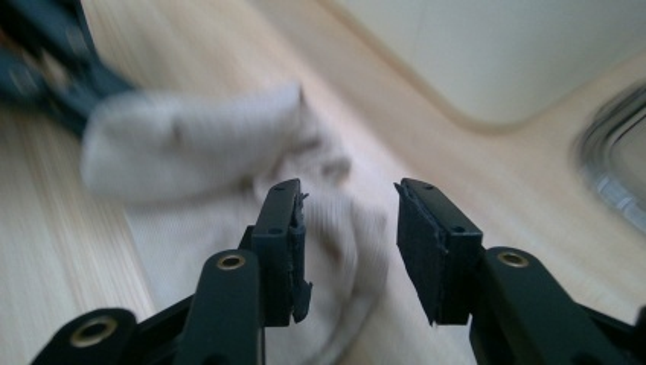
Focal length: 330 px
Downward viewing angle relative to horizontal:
59 degrees
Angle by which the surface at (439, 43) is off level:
84 degrees
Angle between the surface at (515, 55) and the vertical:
7 degrees
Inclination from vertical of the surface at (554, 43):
7 degrees
